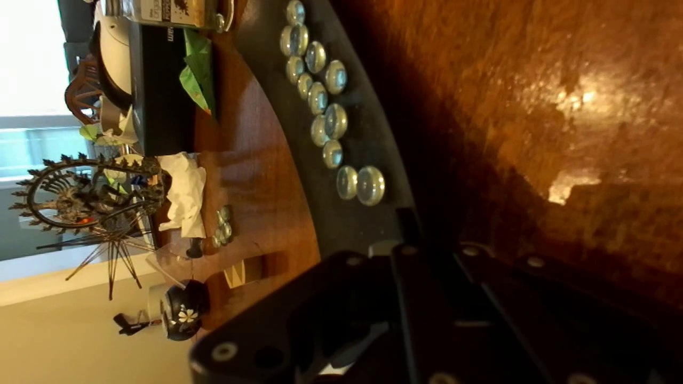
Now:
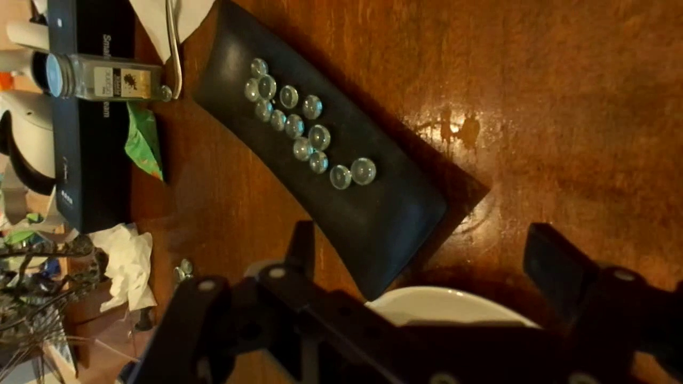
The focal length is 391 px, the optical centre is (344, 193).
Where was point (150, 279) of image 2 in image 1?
[202, 212]
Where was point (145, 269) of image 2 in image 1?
[197, 202]
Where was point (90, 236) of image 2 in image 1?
[159, 158]
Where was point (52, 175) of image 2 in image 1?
[129, 91]
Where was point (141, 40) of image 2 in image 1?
out of view
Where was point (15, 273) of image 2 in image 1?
[88, 180]
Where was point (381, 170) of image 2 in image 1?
[397, 188]
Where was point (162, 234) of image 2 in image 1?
[215, 171]
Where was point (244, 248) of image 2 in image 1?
[268, 216]
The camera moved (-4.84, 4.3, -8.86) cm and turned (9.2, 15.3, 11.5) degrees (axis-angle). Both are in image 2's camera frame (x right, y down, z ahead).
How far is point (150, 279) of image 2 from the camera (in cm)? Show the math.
Match in image 1: (202, 212)
Lens distortion: small
Without the rotation = (202, 212) rotated by (-9.2, -15.3, -11.5) degrees = (77, 329)
Shift in x = 77 − 150 = -73 px
Pixels from centre = 77 − 344 = -267 px
Depth = (focal length × move right − pixels from centre × move ahead) / shift = (391 × (-4.84) − (-267) × (-8.86)) / (-73) = (-1892.44 − 2365.62) / (-73) = -4258.06 / (-73) = 58.3 cm
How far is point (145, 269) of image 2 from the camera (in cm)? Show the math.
Match in image 1: (197, 202)
Lens distortion: small
Without the rotation = (197, 202) rotated by (-9.2, -15.3, -11.5) degrees = (69, 319)
Shift in x = 69 − 145 = -76 px
Pixels from centre = 69 − 344 = -275 px
Depth = (focal length × move right − pixels from centre × move ahead) / shift = (391 × (-4.84) − (-275) × (-8.86)) / (-76) = (-1892.44 − 2436.5) / (-76) = -4328.94 / (-76) = 57.0 cm
